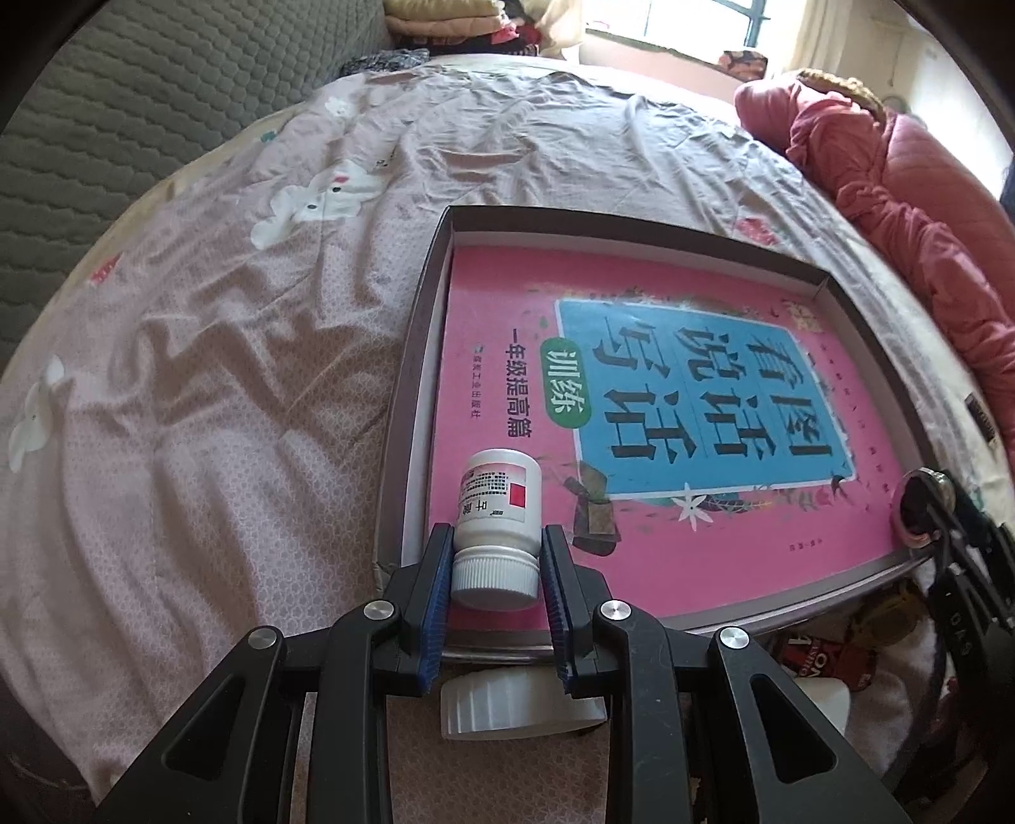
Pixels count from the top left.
Can you estimate how wide the white pill bottle actually is? Answer in mm.
24 mm.

how far between the white pill bottle at (498, 533) and the wrinkled pink patterned sheet at (195, 402)
A: 91 mm
B: 344 mm
C: 177 mm
C

Need the farther of the white pill bottle and the wrinkled pink patterned sheet at (195, 402) from the camera.
A: the wrinkled pink patterned sheet
B: the white pill bottle
A

How far off is the white lid at (498, 579) from whoever took this picture?
A: 95 mm
B: 56 mm
C: 33 mm
A

